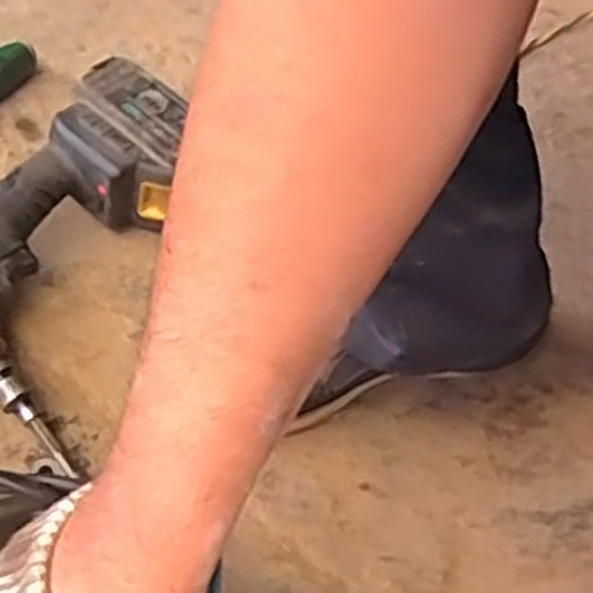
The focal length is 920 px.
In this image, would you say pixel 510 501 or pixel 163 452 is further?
pixel 510 501

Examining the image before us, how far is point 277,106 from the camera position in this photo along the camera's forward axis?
26.0cm

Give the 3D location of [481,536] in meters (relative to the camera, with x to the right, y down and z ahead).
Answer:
(0.102, 0.135, 0.531)

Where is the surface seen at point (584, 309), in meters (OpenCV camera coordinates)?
(0.196, 0.010, 0.670)

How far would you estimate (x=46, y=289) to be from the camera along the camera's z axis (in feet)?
1.959

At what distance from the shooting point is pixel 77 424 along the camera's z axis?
1.752 ft

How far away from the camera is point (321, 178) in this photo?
26.6 cm

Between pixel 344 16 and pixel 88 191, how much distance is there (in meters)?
0.391

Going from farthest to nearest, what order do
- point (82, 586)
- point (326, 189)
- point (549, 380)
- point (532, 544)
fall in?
point (549, 380), point (532, 544), point (82, 586), point (326, 189)

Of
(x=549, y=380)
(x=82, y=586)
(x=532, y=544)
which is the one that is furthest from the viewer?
(x=549, y=380)

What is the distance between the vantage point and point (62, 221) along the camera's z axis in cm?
63.6

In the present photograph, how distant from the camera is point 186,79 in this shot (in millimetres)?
785

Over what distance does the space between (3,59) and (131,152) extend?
7.48 inches

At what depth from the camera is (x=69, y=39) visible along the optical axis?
2.580 feet

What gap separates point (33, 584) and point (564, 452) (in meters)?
0.370

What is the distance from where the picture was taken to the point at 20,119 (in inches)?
28.24

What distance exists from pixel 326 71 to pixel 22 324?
37.5 cm

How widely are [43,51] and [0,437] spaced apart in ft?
1.273

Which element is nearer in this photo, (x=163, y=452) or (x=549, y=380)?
(x=163, y=452)

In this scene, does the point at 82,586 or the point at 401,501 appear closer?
the point at 82,586

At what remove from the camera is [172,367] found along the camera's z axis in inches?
11.07

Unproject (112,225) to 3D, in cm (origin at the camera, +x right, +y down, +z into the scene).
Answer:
(-12.9, -5.0, 63.3)

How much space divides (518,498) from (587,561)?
0.048 metres
